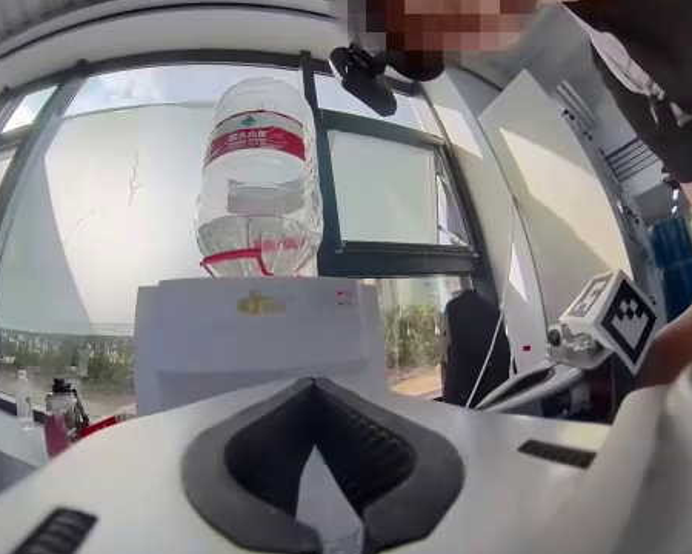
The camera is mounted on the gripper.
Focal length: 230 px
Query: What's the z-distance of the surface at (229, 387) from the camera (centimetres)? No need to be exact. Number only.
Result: 21
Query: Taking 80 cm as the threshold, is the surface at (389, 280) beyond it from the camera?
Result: Yes
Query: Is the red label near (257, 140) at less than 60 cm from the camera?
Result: Yes
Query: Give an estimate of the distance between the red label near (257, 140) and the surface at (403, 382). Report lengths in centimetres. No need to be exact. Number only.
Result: 120
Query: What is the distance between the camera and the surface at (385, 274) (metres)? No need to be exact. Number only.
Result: 1.00
